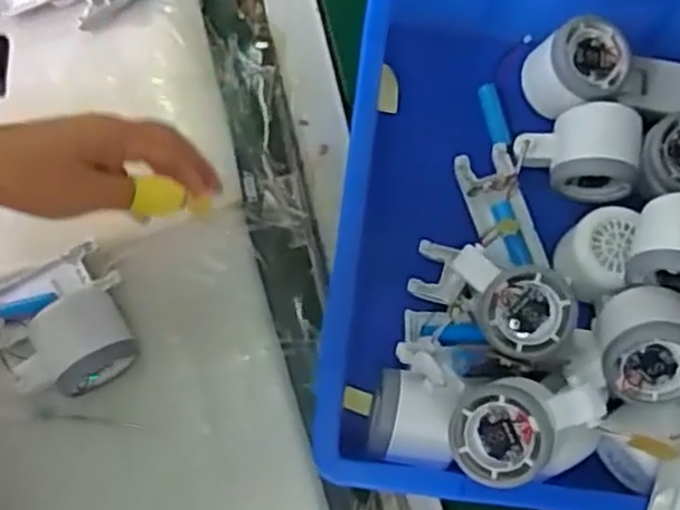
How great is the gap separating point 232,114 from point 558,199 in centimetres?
24.7

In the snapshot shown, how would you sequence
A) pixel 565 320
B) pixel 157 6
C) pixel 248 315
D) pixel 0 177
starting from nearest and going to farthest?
pixel 0 177
pixel 565 320
pixel 248 315
pixel 157 6

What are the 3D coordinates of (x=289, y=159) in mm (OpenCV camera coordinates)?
(-39, -69, 585)

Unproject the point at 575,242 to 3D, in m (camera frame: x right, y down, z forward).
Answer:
(0.156, -0.007, 0.532)

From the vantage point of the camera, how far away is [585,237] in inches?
20.96

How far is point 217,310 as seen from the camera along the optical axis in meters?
0.545

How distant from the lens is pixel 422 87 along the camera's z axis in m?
0.589

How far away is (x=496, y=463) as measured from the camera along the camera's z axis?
441mm

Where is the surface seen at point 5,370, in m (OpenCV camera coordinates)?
(-0.224, 0.078, 0.506)

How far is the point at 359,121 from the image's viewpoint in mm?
593

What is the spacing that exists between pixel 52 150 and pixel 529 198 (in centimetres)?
33.3

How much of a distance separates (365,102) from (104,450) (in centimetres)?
31.4

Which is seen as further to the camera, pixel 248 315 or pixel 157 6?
pixel 157 6

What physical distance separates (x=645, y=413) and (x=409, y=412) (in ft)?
0.483

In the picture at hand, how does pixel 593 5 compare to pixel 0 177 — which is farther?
pixel 593 5

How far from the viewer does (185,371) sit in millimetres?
540

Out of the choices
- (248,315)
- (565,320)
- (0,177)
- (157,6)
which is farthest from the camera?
(157,6)

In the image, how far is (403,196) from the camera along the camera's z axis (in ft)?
1.899

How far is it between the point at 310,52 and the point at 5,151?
0.283 metres

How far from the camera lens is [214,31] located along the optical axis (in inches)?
23.91

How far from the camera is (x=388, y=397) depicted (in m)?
0.496
